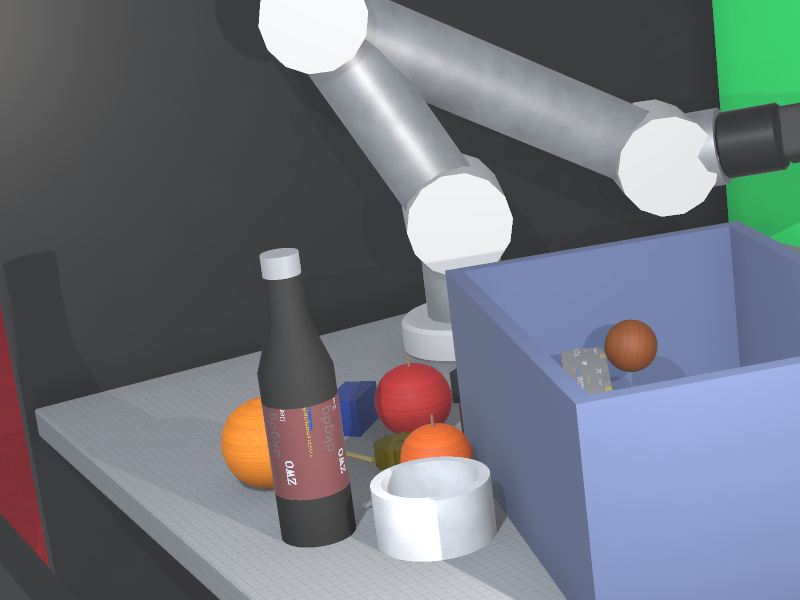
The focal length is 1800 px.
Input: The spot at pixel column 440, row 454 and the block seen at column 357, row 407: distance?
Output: about 0.6 feet
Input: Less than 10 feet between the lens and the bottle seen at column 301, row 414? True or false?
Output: true
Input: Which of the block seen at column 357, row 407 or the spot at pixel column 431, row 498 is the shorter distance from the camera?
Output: the spot at pixel column 431, row 498
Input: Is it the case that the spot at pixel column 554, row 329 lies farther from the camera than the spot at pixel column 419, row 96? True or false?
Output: false
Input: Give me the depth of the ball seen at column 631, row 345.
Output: about 4.7 feet
